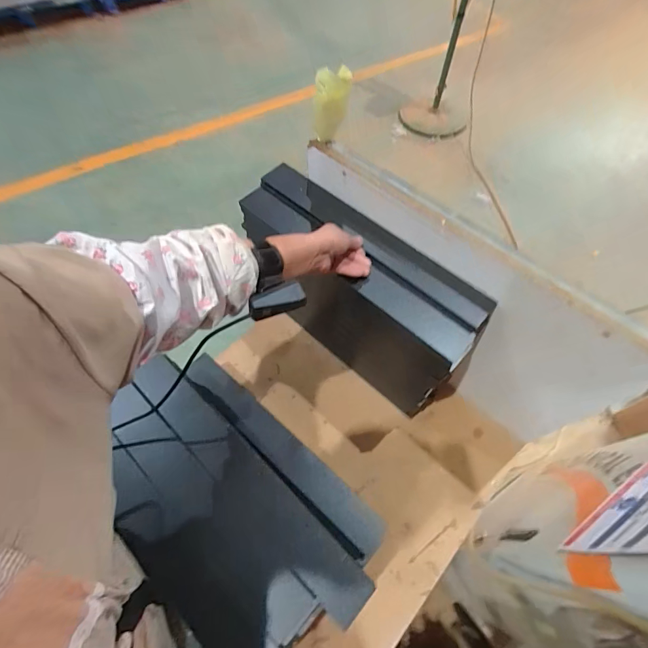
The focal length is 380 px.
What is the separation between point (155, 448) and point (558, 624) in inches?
27.78

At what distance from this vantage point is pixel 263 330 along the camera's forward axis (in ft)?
2.84

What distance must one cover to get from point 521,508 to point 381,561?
469 mm

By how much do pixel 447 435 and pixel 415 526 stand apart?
7.28 inches

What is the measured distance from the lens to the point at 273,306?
0.46m

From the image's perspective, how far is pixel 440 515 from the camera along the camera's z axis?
69.8cm

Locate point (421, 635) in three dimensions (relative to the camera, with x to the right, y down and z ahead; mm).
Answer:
(296, 949, 1146)

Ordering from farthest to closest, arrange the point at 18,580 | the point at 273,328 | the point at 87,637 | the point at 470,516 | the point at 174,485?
the point at 273,328 > the point at 470,516 > the point at 174,485 > the point at 87,637 > the point at 18,580

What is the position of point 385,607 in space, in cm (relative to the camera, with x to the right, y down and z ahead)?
(10.2, 46.9, 62.2)

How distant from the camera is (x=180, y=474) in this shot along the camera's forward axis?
523 millimetres

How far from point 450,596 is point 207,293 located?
1250 mm

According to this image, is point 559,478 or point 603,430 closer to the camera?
point 559,478

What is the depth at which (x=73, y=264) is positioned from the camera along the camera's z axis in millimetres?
310

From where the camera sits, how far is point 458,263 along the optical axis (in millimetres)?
576

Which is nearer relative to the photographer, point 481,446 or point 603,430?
point 481,446

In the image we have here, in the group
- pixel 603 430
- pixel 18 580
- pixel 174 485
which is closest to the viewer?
pixel 18 580

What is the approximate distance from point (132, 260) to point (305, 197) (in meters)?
0.39

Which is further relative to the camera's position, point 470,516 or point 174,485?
point 470,516

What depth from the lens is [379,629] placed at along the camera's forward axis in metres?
0.61

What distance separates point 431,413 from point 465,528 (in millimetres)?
214

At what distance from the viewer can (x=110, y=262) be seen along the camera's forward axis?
333 mm

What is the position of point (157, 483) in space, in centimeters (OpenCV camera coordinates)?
(-22.7, 21.7, 51.2)

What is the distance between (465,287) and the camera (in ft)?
1.90
